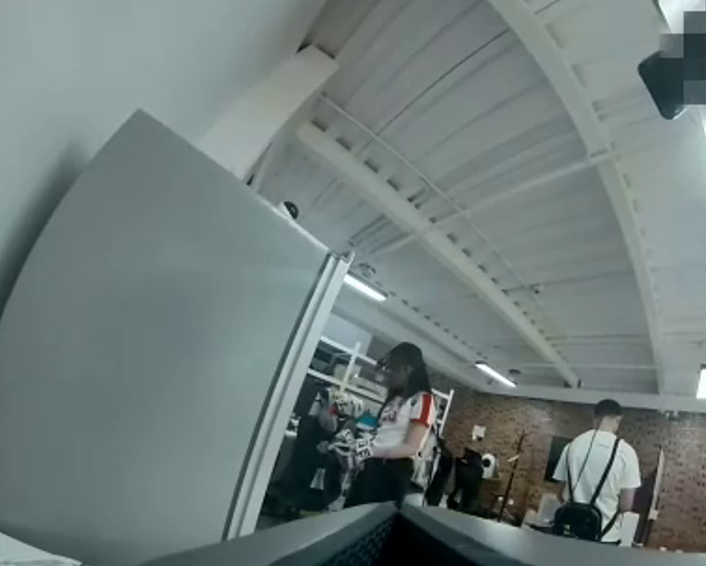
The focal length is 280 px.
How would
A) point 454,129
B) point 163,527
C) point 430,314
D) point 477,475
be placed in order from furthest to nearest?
1. point 430,314
2. point 477,475
3. point 454,129
4. point 163,527

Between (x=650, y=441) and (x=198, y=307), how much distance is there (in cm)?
533.3

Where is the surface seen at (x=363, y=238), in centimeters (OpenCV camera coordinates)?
(10.7, -49.2, 317.8)

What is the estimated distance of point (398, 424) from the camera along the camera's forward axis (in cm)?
140.9

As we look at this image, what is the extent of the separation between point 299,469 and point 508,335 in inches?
131.96

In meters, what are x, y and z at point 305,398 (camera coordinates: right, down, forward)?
(-0.478, 1.077, 2.544)

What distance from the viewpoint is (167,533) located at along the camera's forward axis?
0.361m

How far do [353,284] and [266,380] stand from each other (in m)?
2.659

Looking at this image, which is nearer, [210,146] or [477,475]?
[210,146]

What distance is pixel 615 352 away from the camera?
2.724m

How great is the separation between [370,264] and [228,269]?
121.18 inches

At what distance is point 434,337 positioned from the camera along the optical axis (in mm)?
4269

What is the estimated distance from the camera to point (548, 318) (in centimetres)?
291.0

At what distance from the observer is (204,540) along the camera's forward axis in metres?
0.390

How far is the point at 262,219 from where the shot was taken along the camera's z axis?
1.968 ft

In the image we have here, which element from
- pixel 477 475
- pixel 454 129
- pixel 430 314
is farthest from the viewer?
pixel 430 314

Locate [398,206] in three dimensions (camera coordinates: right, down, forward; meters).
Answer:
(0.363, -0.639, 2.367)

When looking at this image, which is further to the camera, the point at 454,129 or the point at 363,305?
the point at 363,305

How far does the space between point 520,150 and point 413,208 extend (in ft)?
3.290

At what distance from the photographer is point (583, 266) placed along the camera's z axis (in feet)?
6.697

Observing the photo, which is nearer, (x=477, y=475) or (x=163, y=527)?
(x=163, y=527)

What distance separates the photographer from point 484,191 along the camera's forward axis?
1999 mm

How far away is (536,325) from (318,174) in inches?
120.85
